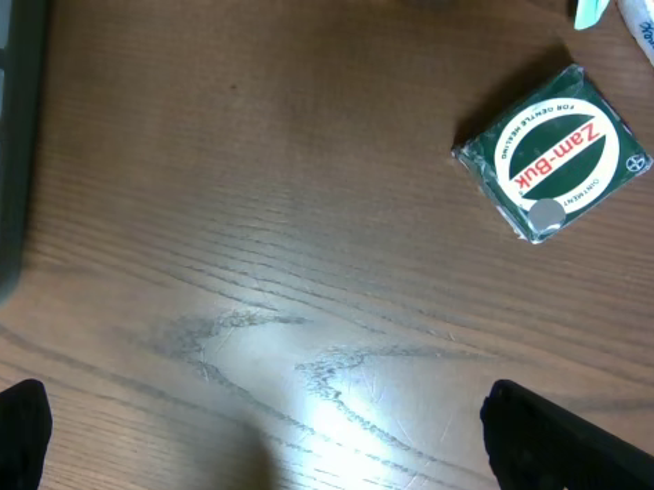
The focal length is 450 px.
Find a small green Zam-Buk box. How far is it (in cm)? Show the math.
Pixel: (557, 153)
Endpoints: (517, 107), (590, 208)
Size in pixels = sqrt((590 - 517)^2 + (208 - 107)^2) = 125 px
Physical size ≈ 6.1 cm
Distance from the camera = focal length * physical size / size in pixels = 450 * 6.1 / 125 = 22.0 cm
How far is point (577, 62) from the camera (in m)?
0.23
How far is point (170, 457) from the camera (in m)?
0.31
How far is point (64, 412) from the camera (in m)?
0.32
